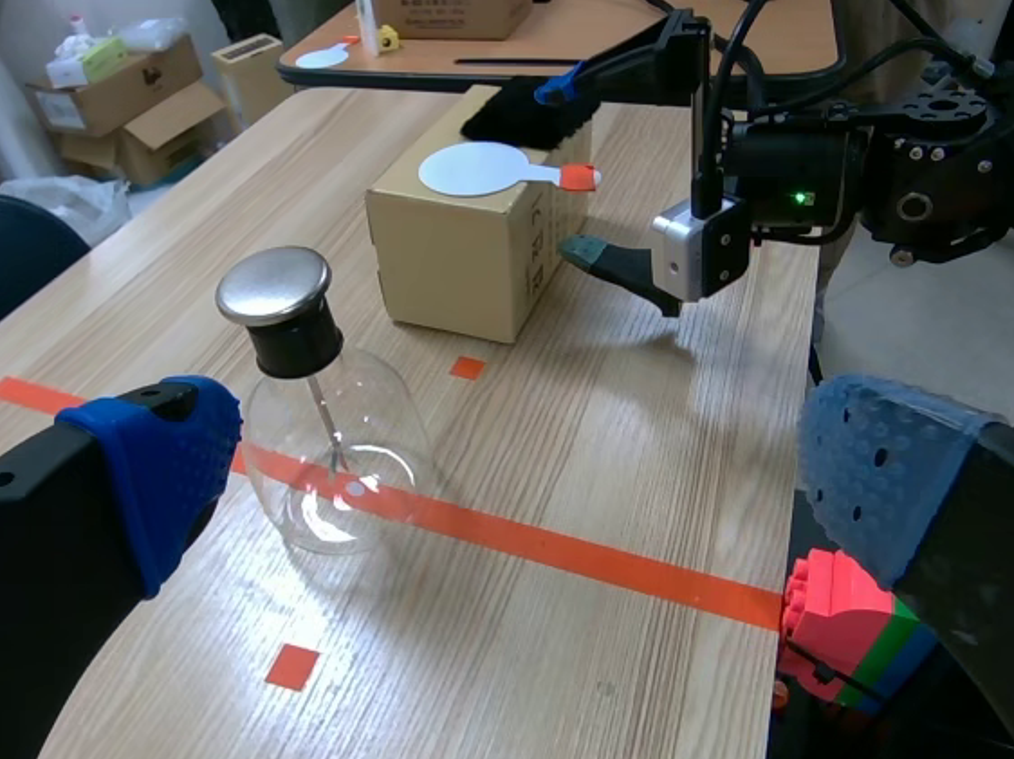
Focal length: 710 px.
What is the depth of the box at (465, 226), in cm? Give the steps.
Physical span ≈ 13.5 cm
Edge pixels: (399, 157), (536, 300)
Apparent span = √((536 − 399)² + (300 − 157)²) = 198 px
Depth = focal length × physical span / apparent span = 710 × 13.5 / 198 = 48.4 cm
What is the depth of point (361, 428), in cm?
34.2
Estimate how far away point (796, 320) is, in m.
0.476
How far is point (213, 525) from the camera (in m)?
0.402
